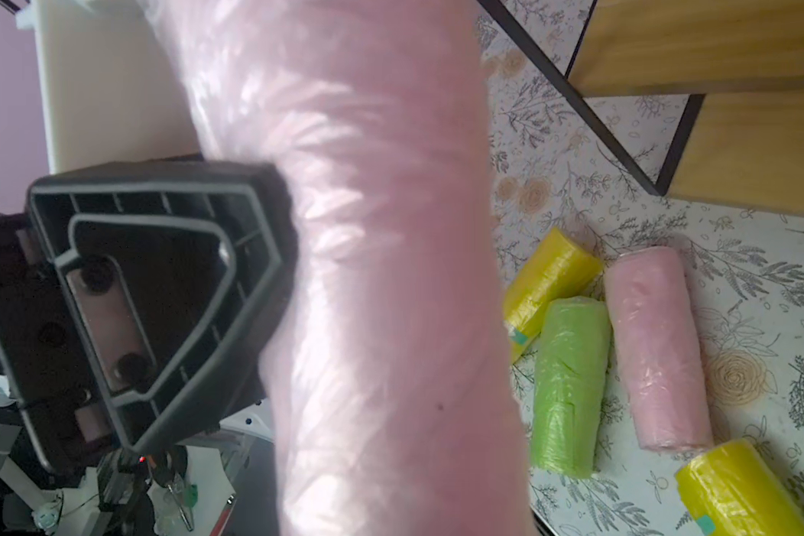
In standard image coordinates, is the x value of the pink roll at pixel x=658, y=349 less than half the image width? no
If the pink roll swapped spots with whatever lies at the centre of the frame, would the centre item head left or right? right
